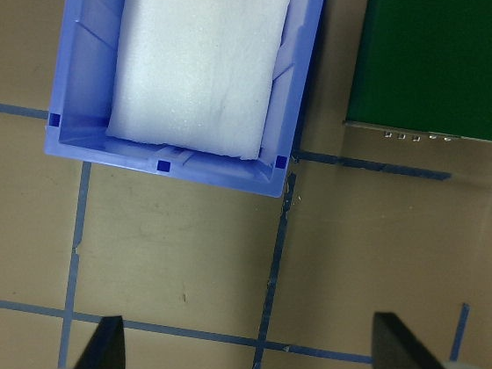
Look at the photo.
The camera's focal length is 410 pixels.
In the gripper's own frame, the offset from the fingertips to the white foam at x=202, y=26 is 2.6 centimetres to the left, 18.4 centimetres up and 28.8 centimetres forward.
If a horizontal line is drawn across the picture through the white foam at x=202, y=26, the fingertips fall below it.
